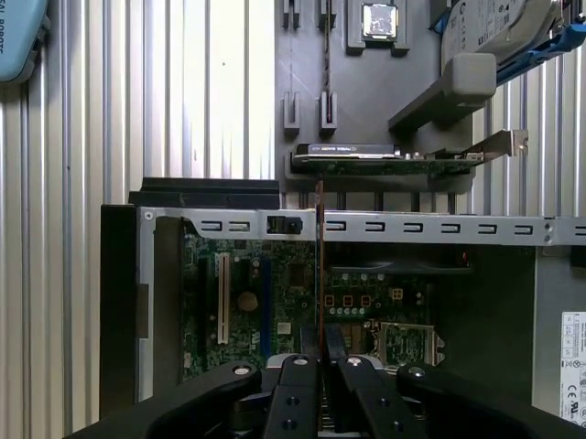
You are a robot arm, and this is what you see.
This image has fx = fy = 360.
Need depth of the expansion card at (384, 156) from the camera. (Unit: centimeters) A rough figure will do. It's about 30 cm away.
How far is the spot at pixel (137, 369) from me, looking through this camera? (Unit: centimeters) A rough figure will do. The camera is 20 cm from the spot at pixel (137, 369).
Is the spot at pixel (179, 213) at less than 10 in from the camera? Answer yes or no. Yes
